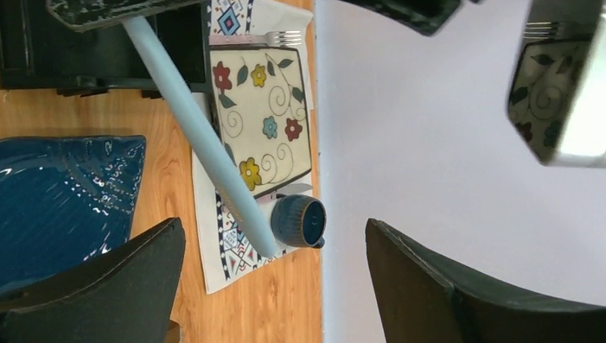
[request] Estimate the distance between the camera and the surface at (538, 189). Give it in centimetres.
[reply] 57 cm from the camera.
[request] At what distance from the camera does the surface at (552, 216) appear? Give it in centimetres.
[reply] Approximately 56 cm.
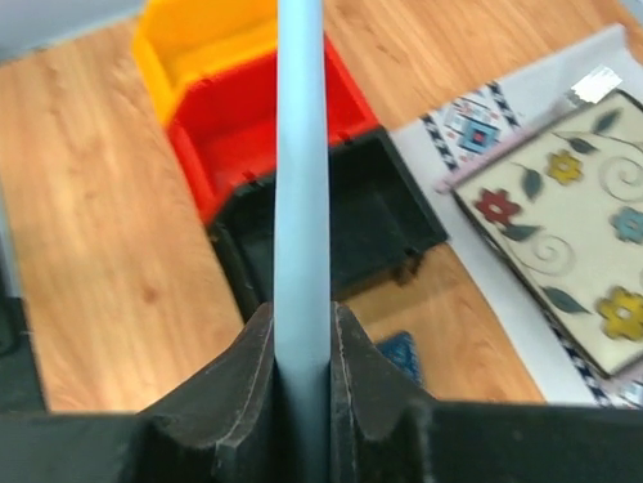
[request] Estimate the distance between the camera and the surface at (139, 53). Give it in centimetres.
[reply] 58 cm from the camera.
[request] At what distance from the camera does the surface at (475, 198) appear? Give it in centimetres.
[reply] Approximately 52 cm.
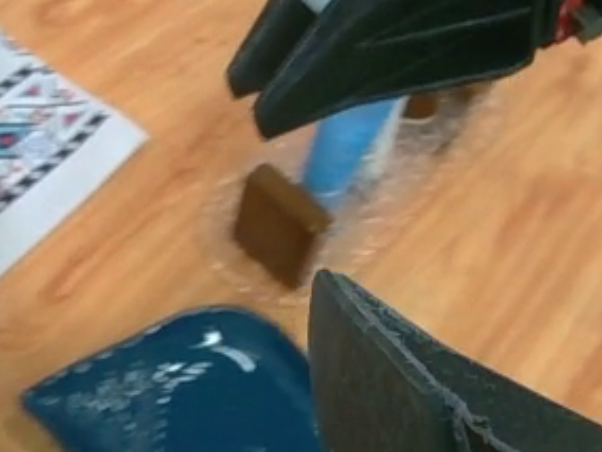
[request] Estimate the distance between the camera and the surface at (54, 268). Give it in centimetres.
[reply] 61 cm from the camera.
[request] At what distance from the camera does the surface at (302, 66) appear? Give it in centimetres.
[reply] Approximately 25 cm.
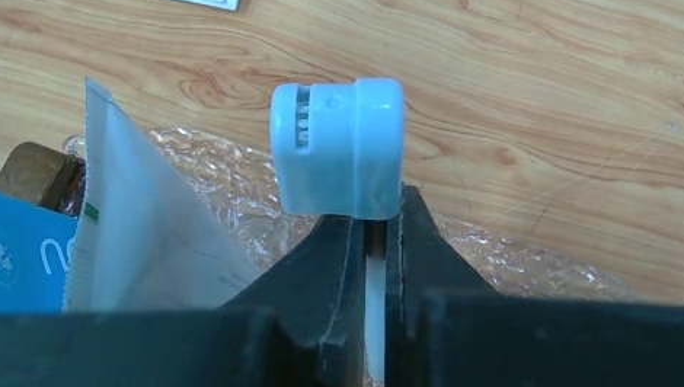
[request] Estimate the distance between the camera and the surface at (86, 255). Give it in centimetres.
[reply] 10 cm from the camera.
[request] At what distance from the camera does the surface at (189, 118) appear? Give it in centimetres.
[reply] Approximately 30 cm.
